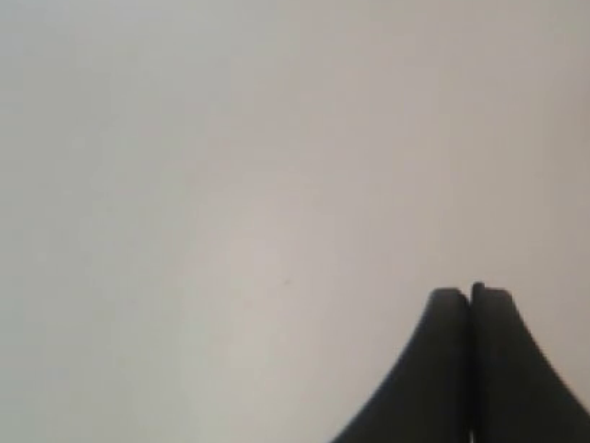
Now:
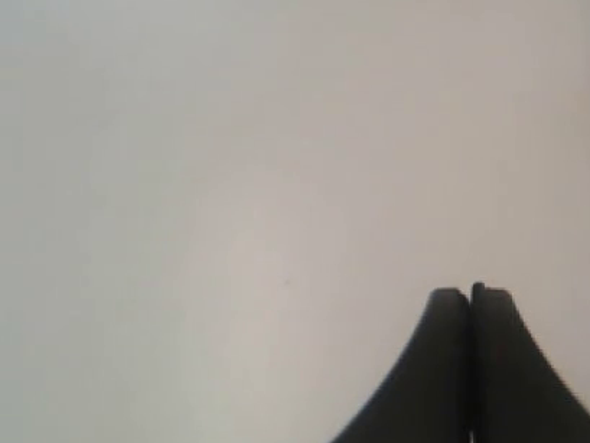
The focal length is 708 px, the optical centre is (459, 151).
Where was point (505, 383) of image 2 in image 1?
on the gripper
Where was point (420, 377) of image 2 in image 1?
on the gripper
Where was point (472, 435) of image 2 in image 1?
on the gripper
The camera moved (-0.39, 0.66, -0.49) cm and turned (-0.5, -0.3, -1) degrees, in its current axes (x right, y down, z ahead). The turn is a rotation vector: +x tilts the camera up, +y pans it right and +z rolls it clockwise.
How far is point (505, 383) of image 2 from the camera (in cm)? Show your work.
Same point in image 1: it moves with the camera, so can't triangulate
Depth: about 8.6 cm
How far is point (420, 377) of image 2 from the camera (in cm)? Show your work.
Same point in image 1: it moves with the camera, so can't triangulate
Depth: about 8.7 cm
